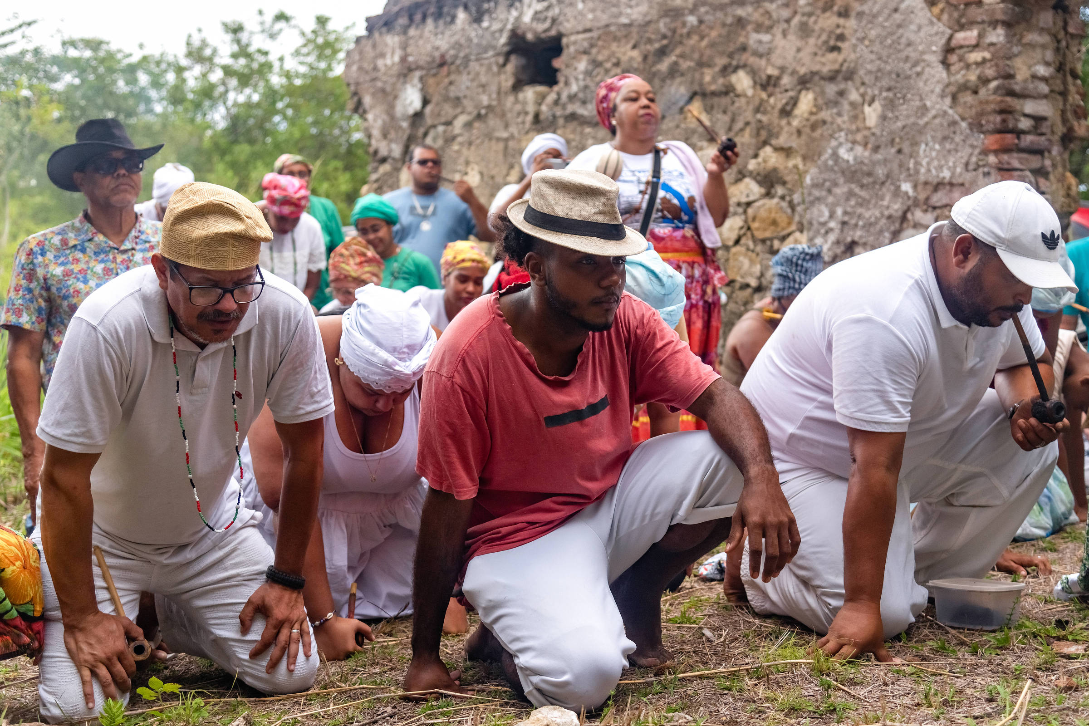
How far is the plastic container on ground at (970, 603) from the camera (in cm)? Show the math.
Opposite edges: (927, 584), (1025, 589)
Actual span: about 31.5 cm
Apparent span = sqrt((1025 - 927)^2 + (589 - 584)^2) = 98 px
Focal length: about 990 px
Distance from the camera = focal length * actual span / apparent span = 990 * 31.5 / 98 = 318.2 cm
